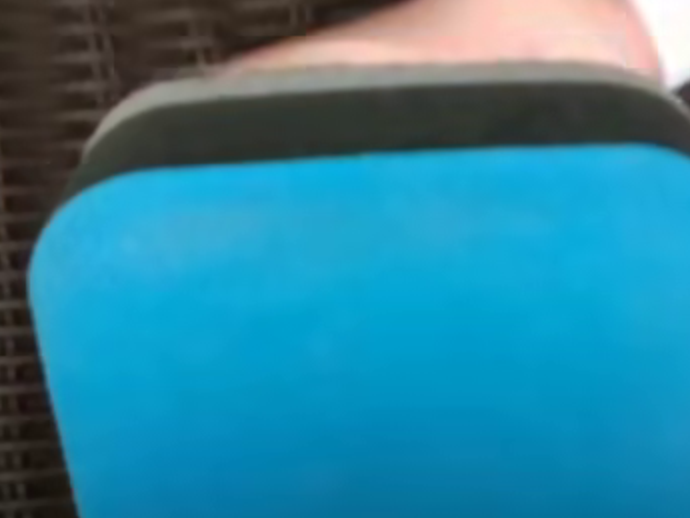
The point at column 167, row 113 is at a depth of 8.6 cm.
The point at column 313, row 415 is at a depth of 8.6 cm.
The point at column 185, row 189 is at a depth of 7.9 cm.
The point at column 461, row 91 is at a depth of 8.3 cm.
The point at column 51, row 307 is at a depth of 8.4 cm.
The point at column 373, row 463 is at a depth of 8.8 cm.
